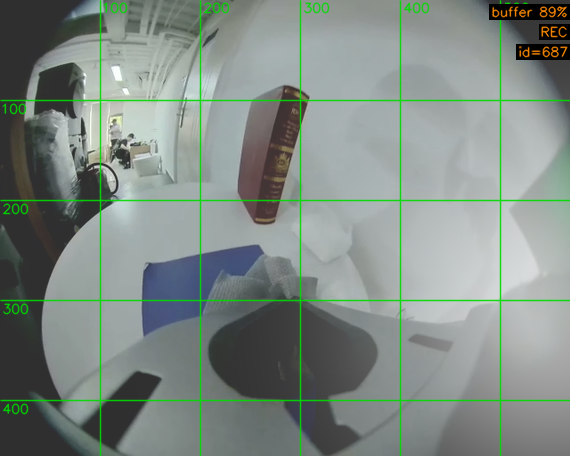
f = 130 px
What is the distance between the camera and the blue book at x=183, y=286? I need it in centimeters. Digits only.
11.3
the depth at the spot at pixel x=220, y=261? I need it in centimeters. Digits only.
15.5
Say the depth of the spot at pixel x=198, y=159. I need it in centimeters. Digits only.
81.5
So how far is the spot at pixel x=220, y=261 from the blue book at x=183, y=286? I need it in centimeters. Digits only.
5.3
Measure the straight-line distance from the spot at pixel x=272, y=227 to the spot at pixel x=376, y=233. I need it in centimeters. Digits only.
27.0
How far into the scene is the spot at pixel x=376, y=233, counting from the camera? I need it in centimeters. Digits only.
31.7
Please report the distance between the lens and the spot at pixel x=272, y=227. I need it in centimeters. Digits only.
25.3
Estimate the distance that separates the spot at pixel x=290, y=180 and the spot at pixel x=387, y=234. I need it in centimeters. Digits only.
33.0
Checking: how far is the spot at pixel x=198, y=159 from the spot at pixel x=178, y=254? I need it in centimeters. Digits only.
101.0
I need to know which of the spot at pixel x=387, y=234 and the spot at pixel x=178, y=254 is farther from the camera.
spot at pixel x=387, y=234
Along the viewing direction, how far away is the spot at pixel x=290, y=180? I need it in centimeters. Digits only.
42.9
